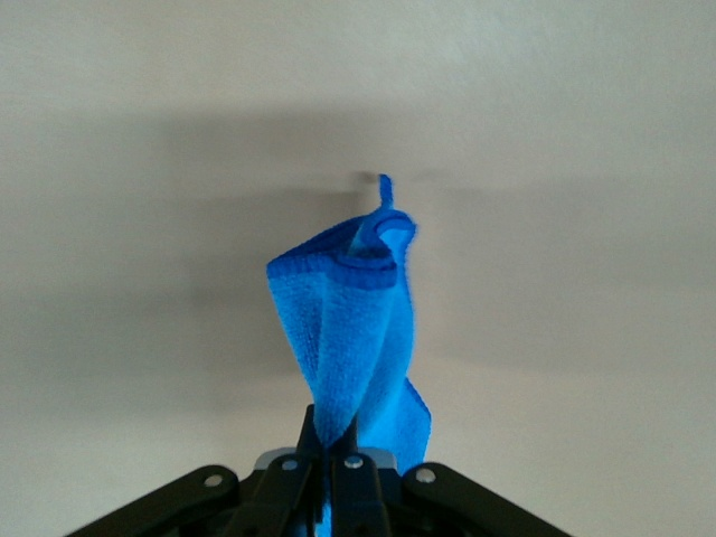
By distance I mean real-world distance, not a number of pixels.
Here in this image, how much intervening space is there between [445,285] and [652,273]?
14.7cm

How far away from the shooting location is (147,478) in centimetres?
37.6

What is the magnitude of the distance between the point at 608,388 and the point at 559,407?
4.0 cm

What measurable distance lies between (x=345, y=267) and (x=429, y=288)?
0.181 metres

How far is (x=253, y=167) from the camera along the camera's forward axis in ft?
0.932

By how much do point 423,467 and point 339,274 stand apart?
0.059 meters

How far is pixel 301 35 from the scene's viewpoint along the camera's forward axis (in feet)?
0.827

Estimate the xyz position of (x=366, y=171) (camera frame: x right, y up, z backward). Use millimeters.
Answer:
(4, 64, -282)

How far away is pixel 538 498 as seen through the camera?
0.380 meters

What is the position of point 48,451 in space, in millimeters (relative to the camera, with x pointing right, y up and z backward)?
(-265, -154, -364)

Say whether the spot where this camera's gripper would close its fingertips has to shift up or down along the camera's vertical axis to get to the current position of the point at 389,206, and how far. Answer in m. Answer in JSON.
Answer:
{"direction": "up", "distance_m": 0.101}

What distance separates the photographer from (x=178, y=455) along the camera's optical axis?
366 millimetres

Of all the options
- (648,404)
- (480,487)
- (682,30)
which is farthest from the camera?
(648,404)

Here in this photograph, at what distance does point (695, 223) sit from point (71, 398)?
481 mm

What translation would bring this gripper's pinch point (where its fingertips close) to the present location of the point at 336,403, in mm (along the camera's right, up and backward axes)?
(3, 17, 25)

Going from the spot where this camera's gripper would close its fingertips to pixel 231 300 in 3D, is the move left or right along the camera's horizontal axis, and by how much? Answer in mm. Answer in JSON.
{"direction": "left", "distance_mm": 83}

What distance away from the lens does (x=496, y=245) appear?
29.7cm

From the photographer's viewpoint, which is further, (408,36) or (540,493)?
(540,493)

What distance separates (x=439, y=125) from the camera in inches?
10.74

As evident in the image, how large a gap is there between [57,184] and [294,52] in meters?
0.179

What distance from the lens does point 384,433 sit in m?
0.186

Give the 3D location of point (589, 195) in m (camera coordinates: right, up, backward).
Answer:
(0.152, 0.050, -0.287)

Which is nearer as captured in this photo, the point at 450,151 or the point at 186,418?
the point at 450,151

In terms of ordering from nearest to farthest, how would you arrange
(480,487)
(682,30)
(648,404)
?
(480,487)
(682,30)
(648,404)

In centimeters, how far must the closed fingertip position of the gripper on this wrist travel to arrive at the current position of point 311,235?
16.1

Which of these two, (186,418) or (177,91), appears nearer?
(177,91)

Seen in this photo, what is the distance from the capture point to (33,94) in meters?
0.263
